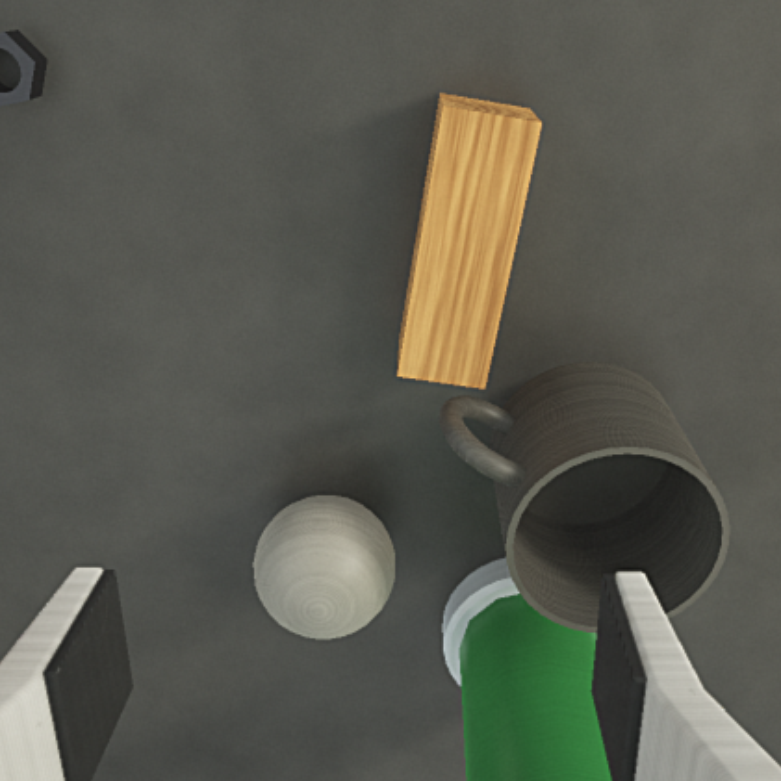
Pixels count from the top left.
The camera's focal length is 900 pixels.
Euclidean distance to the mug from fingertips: 0.334 m.
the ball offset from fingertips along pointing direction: 0.229 m.
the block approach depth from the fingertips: 0.247 m.
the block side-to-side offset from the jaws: 0.023 m right.
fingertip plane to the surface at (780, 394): 0.293 m.
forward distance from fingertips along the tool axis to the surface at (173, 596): 0.290 m.
